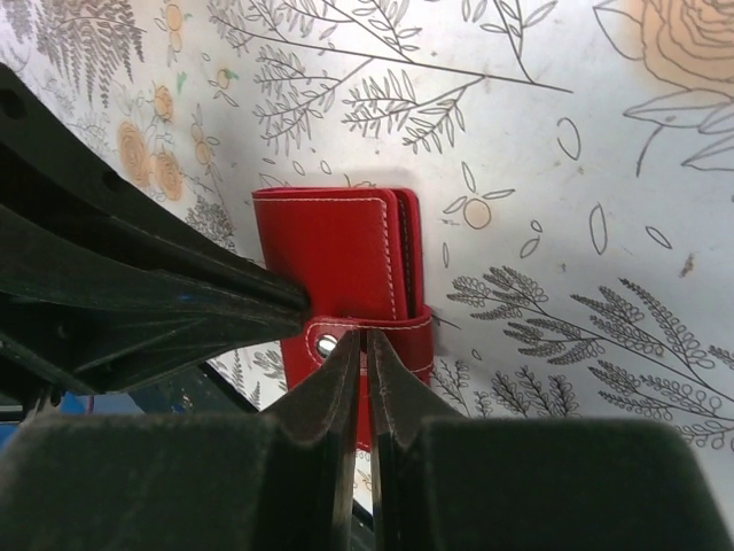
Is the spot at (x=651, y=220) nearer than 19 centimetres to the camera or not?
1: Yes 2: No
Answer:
1: Yes
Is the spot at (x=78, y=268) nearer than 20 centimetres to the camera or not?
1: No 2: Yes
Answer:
2: Yes
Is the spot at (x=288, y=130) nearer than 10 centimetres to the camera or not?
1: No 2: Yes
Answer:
1: No
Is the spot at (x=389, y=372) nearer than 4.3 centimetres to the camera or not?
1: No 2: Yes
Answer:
1: No
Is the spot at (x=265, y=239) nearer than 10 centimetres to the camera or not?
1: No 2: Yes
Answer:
1: No
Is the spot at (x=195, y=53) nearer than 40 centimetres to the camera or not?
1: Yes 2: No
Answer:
1: Yes
